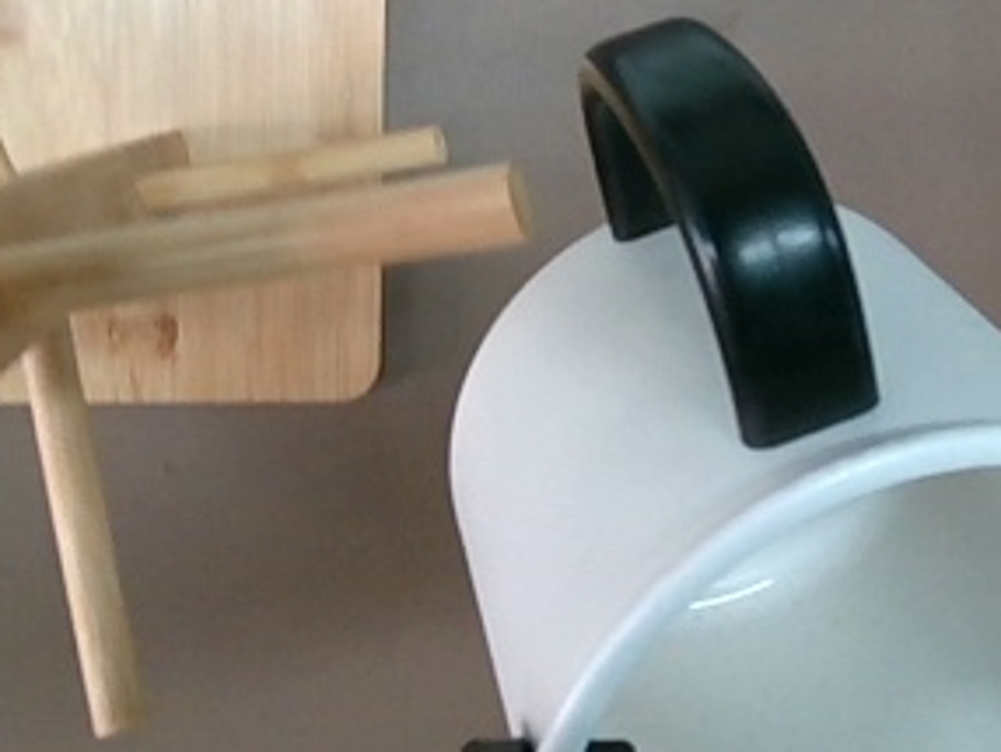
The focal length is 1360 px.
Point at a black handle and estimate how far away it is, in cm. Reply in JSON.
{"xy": [729, 225], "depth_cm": 13.7}
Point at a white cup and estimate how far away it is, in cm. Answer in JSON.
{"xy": [904, 575], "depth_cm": 22.8}
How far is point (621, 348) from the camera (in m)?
0.175
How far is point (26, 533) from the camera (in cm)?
48.4
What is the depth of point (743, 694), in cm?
23.0
